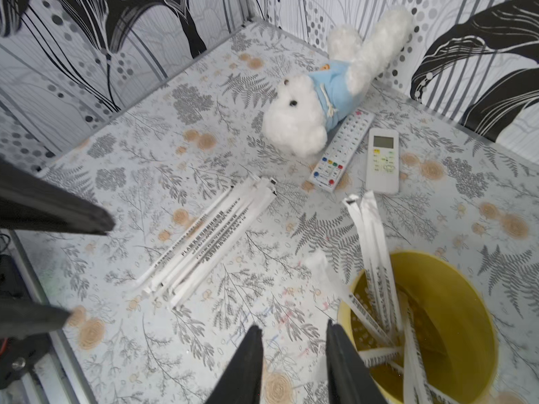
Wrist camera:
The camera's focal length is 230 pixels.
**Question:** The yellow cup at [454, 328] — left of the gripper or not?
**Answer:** nope

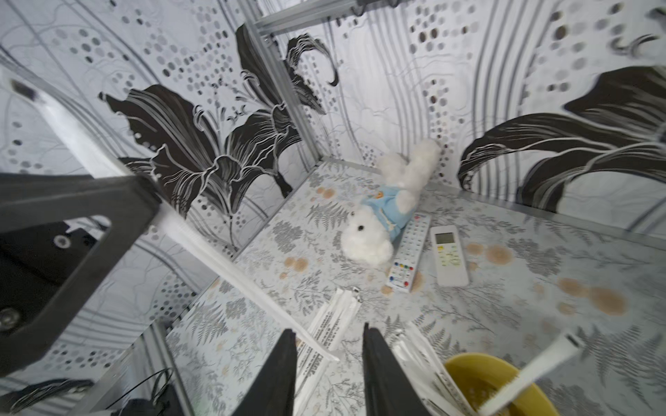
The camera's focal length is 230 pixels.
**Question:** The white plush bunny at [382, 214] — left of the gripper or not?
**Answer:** nope

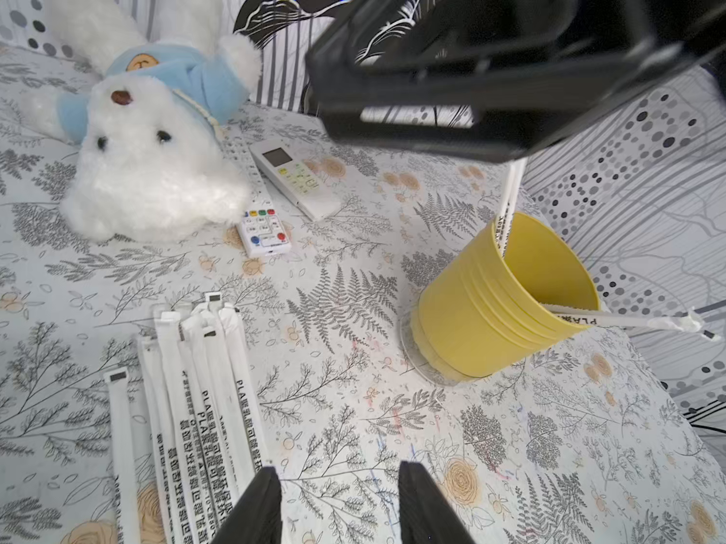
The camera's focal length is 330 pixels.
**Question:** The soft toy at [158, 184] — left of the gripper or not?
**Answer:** yep

